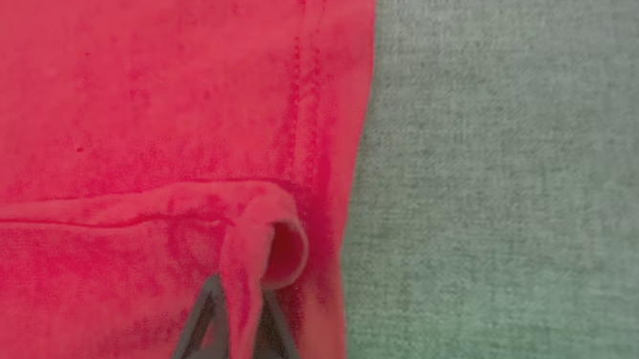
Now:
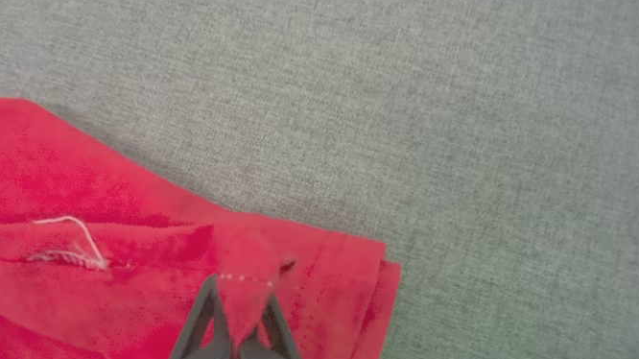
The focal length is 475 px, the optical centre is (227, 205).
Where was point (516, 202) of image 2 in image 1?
[545, 191]
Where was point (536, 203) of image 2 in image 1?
[575, 186]
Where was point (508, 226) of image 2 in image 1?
[543, 230]
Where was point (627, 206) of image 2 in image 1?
out of view
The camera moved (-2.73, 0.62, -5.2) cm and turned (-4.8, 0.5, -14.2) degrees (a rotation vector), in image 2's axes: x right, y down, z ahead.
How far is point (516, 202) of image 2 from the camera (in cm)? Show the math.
Same point in image 1: (545, 191)
Lens distortion: small
Corrected for the turn = (545, 191) rotated by (4.8, -0.5, 14.2) degrees = (537, 229)
Disparity in y = 229 - 202 = 27 px
Pixels from centre = 229 - 205 = 24 px
Depth = (focal length * move down - pixels from centre * move ahead) / disparity = (475 * 0.62 - 24 * (-5.2)) / 27 = (294.5 - (-124.8)) / 27 = 419.3 / 27 = 15.5 cm
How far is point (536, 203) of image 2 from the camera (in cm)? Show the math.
Same point in image 1: (575, 186)
Lens distortion: small
Corrected for the turn = (575, 186) rotated by (4.8, -0.5, 14.2) degrees = (567, 232)
Disparity in x = 567 - 536 = 31 px
Pixels from centre = 567 - 227 = 340 px
Depth = (focal length * move right - pixels from centre * move ahead) / disparity = (475 * (-2.73) - 340 * (-5.2)) / 31 = (-1296.75 - (-1768)) / 31 = 471.25 / 31 = 15.2 cm
